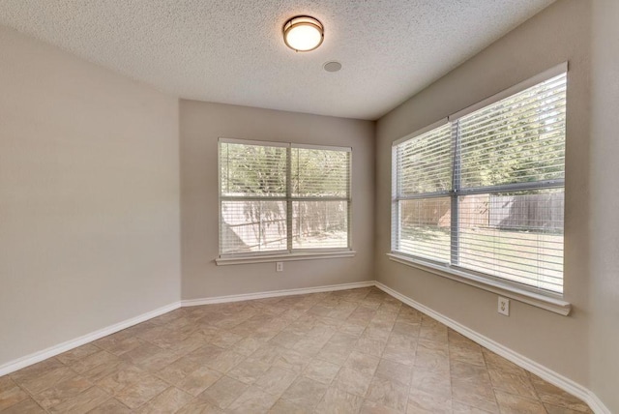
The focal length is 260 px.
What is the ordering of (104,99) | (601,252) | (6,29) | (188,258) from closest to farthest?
(601,252)
(6,29)
(104,99)
(188,258)

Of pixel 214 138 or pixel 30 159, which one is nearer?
pixel 30 159

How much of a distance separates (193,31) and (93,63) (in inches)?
47.2

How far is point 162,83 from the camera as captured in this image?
2.79 m

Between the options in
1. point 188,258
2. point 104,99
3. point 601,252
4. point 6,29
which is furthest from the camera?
point 188,258

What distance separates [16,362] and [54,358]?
0.69 feet

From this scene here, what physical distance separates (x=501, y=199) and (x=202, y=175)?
3.12 meters

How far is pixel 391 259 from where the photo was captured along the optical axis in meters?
3.53

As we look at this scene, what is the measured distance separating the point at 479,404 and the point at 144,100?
154 inches

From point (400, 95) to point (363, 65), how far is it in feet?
2.86

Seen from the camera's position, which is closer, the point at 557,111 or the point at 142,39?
the point at 557,111

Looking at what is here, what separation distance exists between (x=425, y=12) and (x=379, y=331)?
8.69 feet

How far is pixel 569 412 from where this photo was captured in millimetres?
1493

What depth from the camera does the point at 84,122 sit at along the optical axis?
2334 mm

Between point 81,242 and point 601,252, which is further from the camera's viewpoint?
point 81,242

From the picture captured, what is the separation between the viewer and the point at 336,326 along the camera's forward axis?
103 inches

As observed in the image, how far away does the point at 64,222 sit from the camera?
2.19 m

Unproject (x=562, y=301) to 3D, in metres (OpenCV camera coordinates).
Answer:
(1.64, 0.61, 1.68)

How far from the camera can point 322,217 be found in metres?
3.72

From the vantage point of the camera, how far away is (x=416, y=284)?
9.96 ft

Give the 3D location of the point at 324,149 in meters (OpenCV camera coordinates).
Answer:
(0.21, -0.82, 3.69)

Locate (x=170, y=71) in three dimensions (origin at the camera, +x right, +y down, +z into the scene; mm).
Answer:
(-1359, -1330, 2525)

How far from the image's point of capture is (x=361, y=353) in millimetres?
2131
